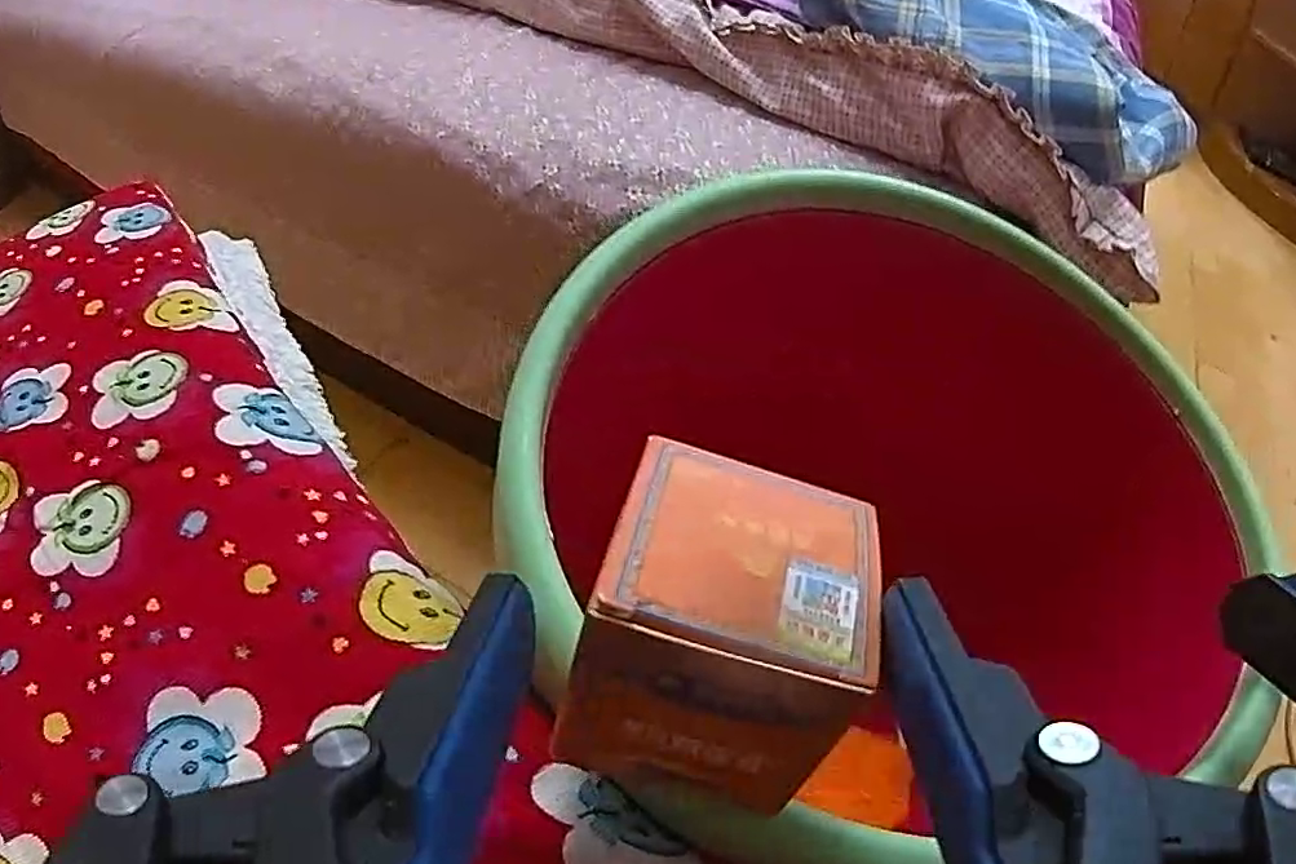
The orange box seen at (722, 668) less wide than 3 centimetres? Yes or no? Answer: no
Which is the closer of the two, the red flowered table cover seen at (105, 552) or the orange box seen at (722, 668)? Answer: the orange box
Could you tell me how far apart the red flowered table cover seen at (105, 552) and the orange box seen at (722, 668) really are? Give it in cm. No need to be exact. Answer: 18 centimetres
